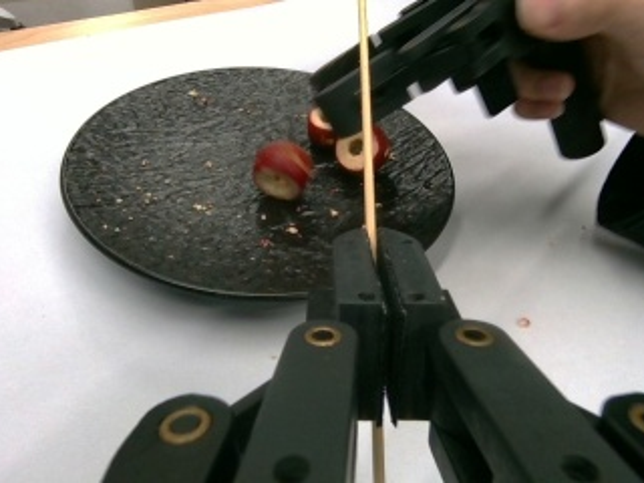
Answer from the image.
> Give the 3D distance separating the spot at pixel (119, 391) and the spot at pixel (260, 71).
Roughly 23.6 cm in a straight line.
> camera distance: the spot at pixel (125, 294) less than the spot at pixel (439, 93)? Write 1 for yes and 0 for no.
1
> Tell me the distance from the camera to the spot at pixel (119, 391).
It's 16.5 cm away.
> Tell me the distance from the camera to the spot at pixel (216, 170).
Roughly 24.8 cm from the viewpoint.
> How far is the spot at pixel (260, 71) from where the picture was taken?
Close to 31.5 cm.
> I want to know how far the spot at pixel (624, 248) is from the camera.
I'd say 25.1 cm.
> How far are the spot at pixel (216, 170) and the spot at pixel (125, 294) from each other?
It comes to 8.7 cm.
